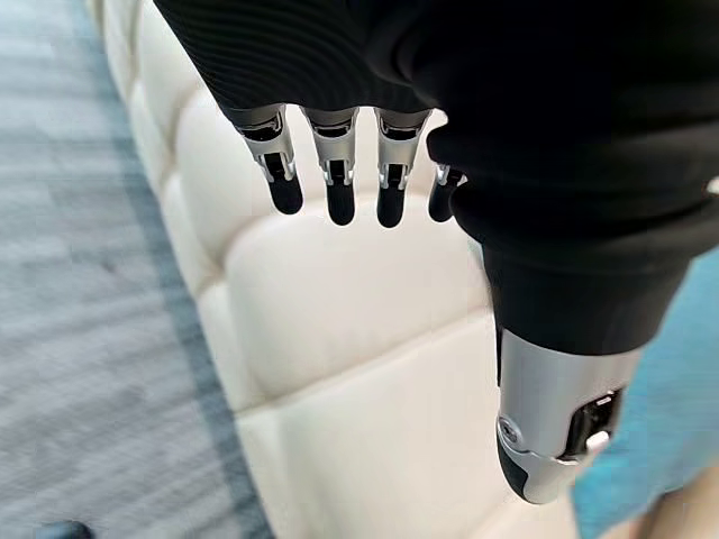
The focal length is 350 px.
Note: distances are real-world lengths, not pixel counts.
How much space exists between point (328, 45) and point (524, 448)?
8.8 cm

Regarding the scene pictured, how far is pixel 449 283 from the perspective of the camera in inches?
14.62

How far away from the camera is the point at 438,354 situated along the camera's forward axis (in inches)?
12.96

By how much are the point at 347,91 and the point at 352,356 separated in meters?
0.253

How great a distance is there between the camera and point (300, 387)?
0.314 meters

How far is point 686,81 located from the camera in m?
0.038

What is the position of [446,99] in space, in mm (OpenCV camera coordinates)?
(12, -30, 55)

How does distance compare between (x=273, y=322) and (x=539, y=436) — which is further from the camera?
(x=273, y=322)

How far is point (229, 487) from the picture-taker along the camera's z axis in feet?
1.738

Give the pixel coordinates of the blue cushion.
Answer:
[664, 426]

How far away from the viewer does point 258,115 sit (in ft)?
0.344

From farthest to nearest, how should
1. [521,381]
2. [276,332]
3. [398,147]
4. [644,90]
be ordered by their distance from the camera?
[276,332] → [398,147] → [521,381] → [644,90]

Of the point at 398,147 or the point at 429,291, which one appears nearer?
the point at 398,147

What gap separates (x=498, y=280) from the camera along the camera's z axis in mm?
63

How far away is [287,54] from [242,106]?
1.02 inches

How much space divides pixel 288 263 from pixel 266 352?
0.088 metres

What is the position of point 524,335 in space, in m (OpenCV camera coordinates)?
(0.028, 0.008, 0.063)

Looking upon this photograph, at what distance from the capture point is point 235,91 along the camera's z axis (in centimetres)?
8.3
